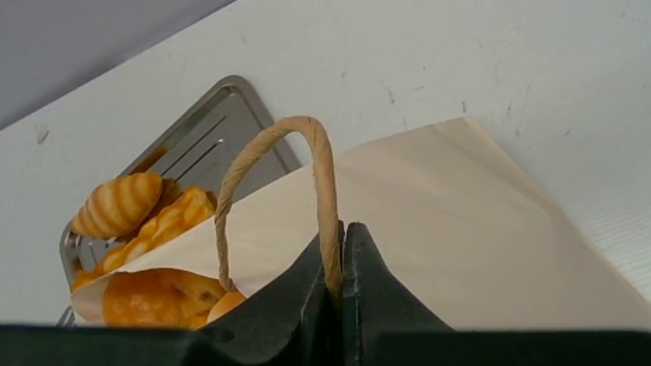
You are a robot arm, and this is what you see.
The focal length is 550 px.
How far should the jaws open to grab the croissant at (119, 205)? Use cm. 6.8
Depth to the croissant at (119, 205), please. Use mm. 660
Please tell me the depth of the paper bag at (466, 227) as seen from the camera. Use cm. 51.2
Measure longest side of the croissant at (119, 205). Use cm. 10.0
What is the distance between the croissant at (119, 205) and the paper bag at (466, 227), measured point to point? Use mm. 418
